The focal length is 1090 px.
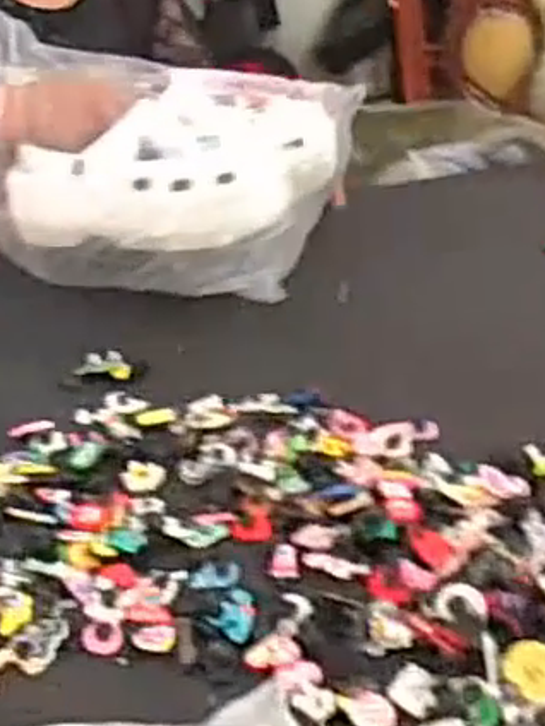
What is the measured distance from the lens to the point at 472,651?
57.4cm

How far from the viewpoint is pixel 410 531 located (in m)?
0.664

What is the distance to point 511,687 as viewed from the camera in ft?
1.854

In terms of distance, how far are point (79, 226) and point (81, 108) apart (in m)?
0.102

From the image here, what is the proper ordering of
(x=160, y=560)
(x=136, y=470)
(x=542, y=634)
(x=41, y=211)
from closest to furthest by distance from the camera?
(x=542, y=634) → (x=160, y=560) → (x=136, y=470) → (x=41, y=211)

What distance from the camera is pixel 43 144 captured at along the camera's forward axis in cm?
92.5

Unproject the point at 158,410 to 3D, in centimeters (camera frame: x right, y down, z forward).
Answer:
(-8.5, 3.5, 80.5)

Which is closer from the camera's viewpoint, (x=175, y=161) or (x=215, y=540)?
(x=215, y=540)

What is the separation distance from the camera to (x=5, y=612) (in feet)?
2.037

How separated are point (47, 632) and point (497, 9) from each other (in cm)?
168.1

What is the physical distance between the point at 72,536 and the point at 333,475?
177 mm

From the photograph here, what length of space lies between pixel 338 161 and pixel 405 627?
1.667 feet

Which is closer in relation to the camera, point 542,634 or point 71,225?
point 542,634

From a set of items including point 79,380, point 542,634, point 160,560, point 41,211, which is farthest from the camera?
point 41,211

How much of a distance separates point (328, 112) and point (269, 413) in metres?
0.340

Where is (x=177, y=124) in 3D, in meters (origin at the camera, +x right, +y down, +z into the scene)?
(-0.084, -0.210, 0.946)

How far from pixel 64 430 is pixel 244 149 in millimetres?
286

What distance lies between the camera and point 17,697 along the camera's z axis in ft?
1.916

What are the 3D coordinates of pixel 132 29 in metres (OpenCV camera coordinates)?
(-0.162, -0.385, 1.238)

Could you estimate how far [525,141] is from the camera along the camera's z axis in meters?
1.539

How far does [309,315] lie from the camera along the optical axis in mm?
936

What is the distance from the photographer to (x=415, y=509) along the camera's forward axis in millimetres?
688

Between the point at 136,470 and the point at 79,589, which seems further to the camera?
the point at 136,470
